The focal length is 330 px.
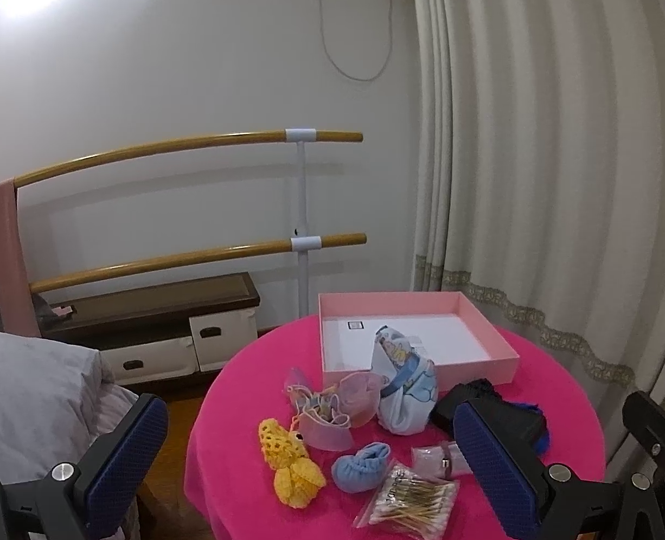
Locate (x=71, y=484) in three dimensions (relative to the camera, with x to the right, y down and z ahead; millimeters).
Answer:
(-64, 52, 53)

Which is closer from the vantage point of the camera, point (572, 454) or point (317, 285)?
point (572, 454)

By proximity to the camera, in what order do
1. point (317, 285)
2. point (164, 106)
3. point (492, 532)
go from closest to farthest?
point (492, 532), point (164, 106), point (317, 285)

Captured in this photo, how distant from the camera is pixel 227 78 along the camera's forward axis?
4.367 ft

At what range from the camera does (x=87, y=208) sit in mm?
1317

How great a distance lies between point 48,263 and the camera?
130.6 centimetres

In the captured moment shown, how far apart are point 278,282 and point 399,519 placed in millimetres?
1451

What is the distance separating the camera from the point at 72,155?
3.861 feet

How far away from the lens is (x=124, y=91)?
3.863ft

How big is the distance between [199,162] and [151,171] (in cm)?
23.7

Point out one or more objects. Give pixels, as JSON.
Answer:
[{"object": "pink pouch", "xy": [336, 415]}, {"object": "open pink box", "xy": [417, 336]}, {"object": "low dark cabinet", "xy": [147, 320]}, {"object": "blue patterned pouch", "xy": [404, 385]}, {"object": "light blue sock", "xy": [360, 467]}]

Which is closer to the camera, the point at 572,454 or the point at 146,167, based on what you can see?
the point at 572,454

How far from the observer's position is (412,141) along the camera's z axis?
164.5 cm

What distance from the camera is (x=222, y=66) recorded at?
1.302 meters

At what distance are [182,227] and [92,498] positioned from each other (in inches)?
63.63

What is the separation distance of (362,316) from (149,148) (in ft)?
3.658

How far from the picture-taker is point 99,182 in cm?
130.2

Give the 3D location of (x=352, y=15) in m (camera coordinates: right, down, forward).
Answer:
(0.129, -1.288, 1.372)
